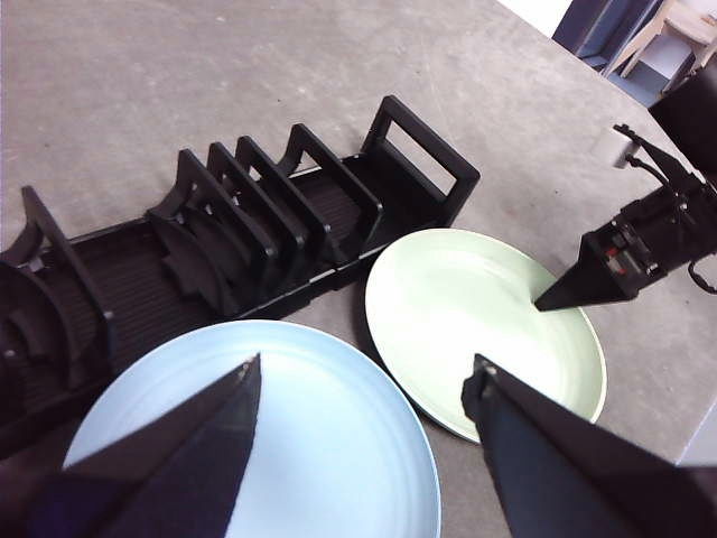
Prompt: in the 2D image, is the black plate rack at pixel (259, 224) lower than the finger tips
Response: No.

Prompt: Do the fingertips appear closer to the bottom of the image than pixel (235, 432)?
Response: No.

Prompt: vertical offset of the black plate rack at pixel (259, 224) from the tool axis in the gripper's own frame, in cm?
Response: You'd move 2.1 centimetres down.

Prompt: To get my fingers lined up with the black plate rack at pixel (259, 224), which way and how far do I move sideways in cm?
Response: Best guess: 7.3 centimetres left.

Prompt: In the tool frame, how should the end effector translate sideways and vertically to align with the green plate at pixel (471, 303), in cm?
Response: The gripper should go 9.1 centimetres right and 11.1 centimetres down.

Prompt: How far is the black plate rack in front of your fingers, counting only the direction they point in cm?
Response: I'd say 22.0 centimetres.

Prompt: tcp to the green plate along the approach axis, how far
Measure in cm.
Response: 29.1 centimetres forward.

